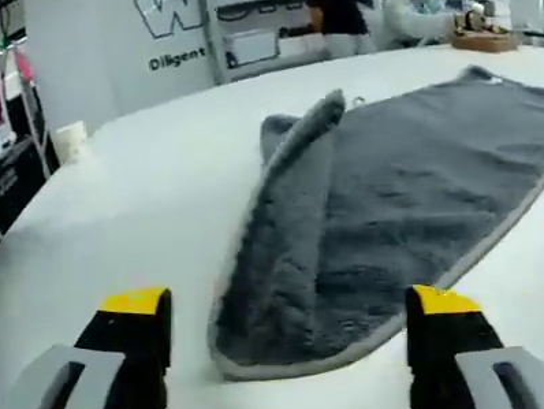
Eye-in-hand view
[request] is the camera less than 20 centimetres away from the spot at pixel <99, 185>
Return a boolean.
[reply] False
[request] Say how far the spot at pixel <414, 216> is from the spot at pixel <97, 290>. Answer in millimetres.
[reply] 256 millimetres
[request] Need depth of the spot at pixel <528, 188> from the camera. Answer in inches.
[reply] 7.2 inches
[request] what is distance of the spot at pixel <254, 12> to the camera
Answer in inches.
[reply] 91.7 inches
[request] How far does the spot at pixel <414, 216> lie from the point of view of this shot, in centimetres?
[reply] 19.5 centimetres
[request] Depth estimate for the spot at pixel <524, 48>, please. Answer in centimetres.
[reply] 97.1 centimetres
